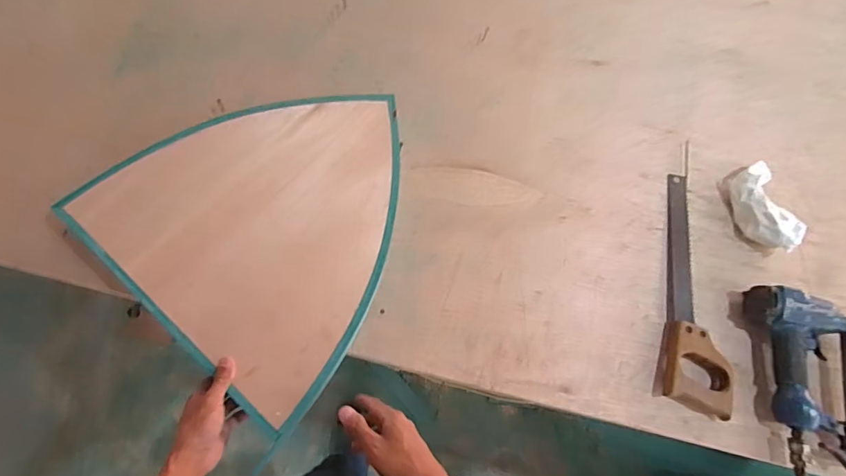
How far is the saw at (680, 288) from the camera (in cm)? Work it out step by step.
Endpoints: (685, 176), (685, 405)
Actual size ≈ 35.8 cm
Apparent size = 405 - 176 = 229 px
Focal length ≈ 440 px
Distance from the camera = focal length × actual size / apparent size = 440 × 35.8 / 229 = 68.8 cm
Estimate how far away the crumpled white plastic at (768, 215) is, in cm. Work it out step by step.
Endpoints: (736, 171), (789, 252)
Actual size ≈ 15.8 cm
Apparent size = √((789 - 736)² + (252 - 171)²) = 97 px
Distance from the camera = focal length × actual size / apparent size = 440 × 15.8 / 97 = 71.7 cm
